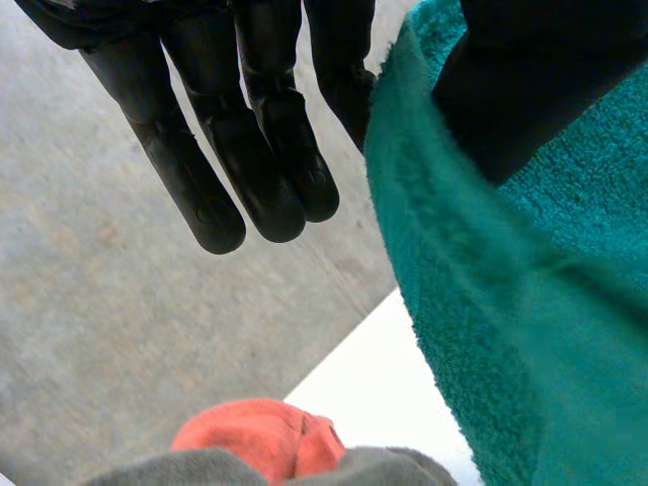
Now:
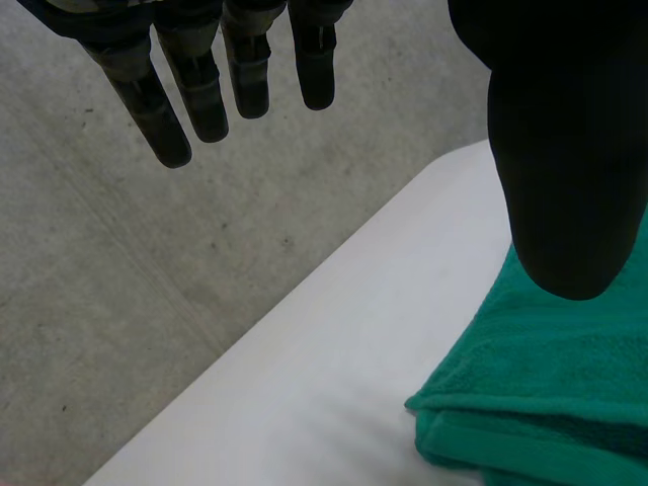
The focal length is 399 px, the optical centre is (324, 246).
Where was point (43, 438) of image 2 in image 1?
[240, 377]
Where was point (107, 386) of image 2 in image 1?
[282, 339]
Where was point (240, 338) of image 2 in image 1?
[380, 303]
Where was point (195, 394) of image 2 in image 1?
[353, 348]
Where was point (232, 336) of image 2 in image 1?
[374, 301]
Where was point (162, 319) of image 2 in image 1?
[320, 286]
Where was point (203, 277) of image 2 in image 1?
[350, 251]
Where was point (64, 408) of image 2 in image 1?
[253, 355]
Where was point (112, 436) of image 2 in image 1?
[287, 379]
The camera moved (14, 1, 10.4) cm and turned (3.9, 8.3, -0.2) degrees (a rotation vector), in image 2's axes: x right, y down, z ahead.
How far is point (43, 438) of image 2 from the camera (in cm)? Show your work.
Same point in image 1: (240, 377)
Lens distortion: small
With the camera's turn undone = (240, 377) rotated by (-3.9, -8.3, 0.2) degrees = (174, 414)
Parallax in x = 174 - 43 = 131 px
Pixels from centre = 174 - 324 = -150 px
Depth = (focal length · move right - pixels from centre · move ahead) / parallax = (399 · 14 - (-150) · 10.4) / 131 = (5586 - (-1560)) / 131 = 7146 / 131 = 54.5 cm
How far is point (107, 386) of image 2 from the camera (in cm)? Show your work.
Same point in image 1: (282, 339)
Lens distortion: small
With the camera's turn undone = (282, 339) rotated by (-3.9, -8.3, 0.2) degrees = (220, 371)
Parallax in x = 220 - 107 = 113 px
Pixels from centre = 220 - 324 = -104 px
Depth = (focal length · move right - pixels from centre · move ahead) / parallax = (399 · 14 - (-104) · 10.4) / 113 = (5586 - (-1081.6)) / 113 = 6667.6 / 113 = 59.0 cm
